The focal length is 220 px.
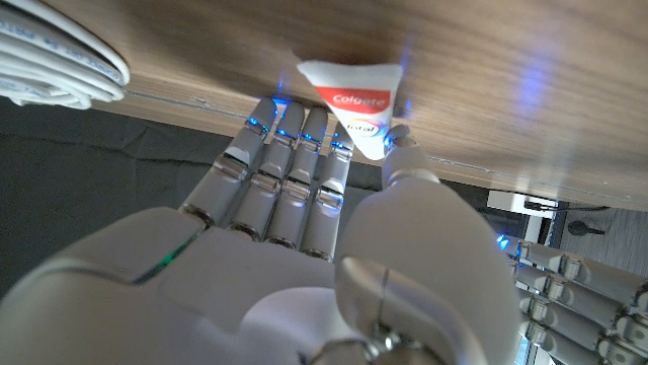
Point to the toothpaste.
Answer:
(356, 110)

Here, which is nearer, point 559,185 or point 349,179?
point 559,185

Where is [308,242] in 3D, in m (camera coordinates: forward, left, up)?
(0.112, 0.006, -0.025)

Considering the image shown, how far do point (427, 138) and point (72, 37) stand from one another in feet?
0.720

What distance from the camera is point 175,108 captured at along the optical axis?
10.37 inches

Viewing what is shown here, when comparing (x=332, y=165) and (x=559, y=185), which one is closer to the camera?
(x=332, y=165)

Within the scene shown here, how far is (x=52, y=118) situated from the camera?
0.486 m

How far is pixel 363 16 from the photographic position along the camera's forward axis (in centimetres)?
6.3

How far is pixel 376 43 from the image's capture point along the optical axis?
74 mm

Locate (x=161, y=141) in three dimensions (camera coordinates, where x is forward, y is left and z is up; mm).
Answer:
(535, 376, 102)

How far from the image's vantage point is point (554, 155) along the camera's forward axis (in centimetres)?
16.7

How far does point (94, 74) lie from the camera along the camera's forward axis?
0.113 metres

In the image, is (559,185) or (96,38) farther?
(559,185)

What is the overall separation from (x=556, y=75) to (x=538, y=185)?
0.390m

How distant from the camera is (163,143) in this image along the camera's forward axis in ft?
1.760

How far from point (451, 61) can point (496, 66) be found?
0.047 feet

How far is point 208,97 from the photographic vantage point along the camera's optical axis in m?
0.183

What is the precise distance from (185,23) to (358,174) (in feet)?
1.892
